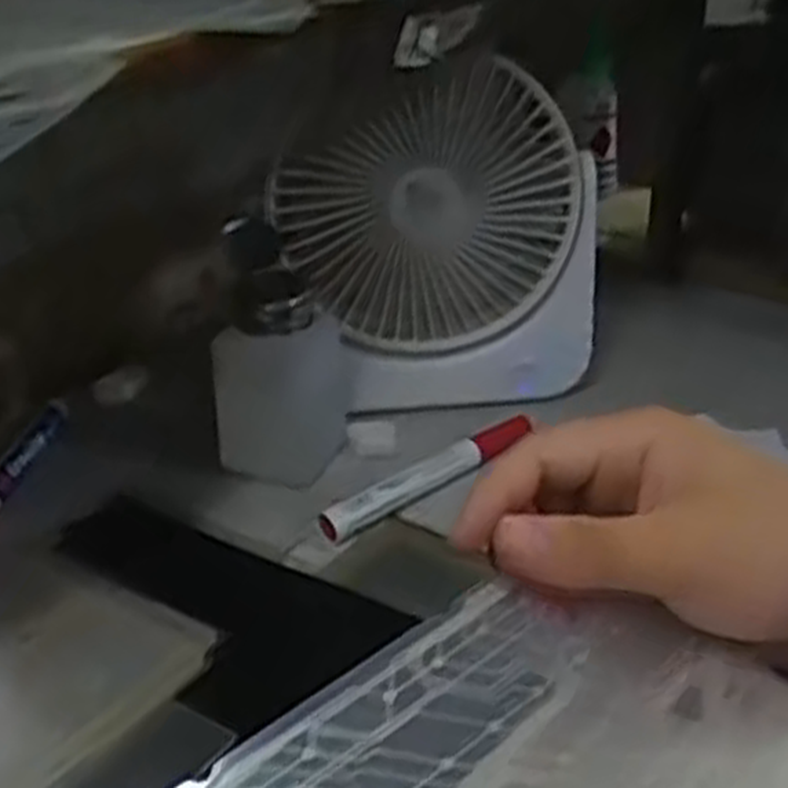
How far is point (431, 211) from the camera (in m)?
0.549
